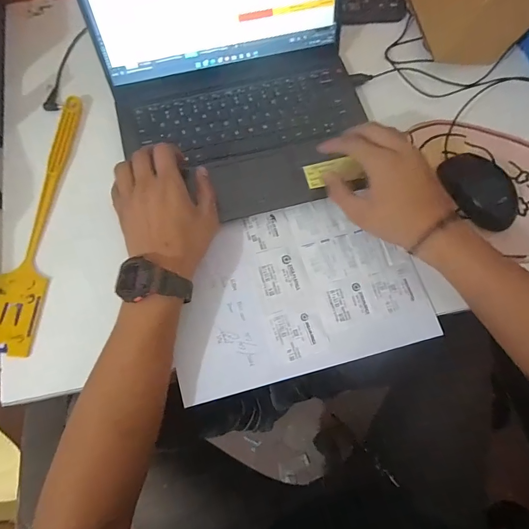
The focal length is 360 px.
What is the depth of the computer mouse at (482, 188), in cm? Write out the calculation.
Edge pixels: (449, 156), (509, 227)
Actual size ≈ 11.2 cm
Size in the image = √((509 - 449)² + (227 - 156)²) = 93 px
Depth = focal length · actual size / size in the image = 360 · 11.2 / 93 = 43.4 cm
